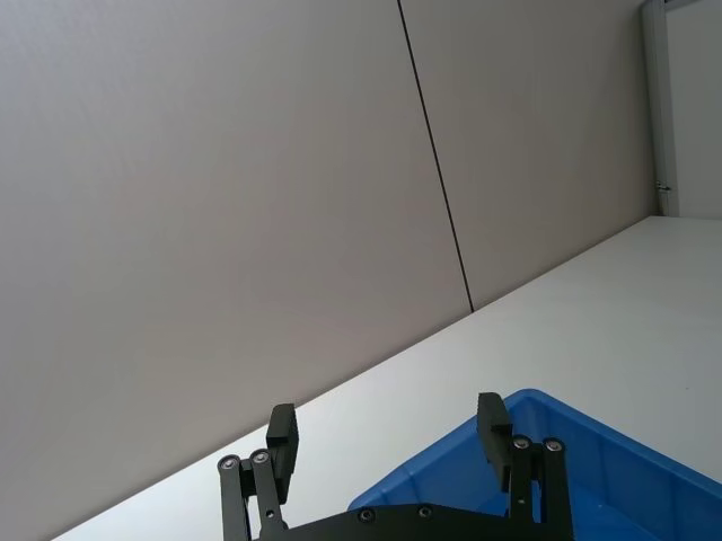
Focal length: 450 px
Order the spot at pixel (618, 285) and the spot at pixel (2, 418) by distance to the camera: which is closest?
spot at pixel (2, 418)
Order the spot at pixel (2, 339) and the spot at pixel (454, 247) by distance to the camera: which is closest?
spot at pixel (2, 339)
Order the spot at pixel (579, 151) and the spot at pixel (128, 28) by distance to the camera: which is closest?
spot at pixel (128, 28)
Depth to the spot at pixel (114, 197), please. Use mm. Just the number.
429
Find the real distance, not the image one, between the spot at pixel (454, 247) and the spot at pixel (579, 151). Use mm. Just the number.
273
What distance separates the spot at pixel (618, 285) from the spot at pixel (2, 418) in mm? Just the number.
723
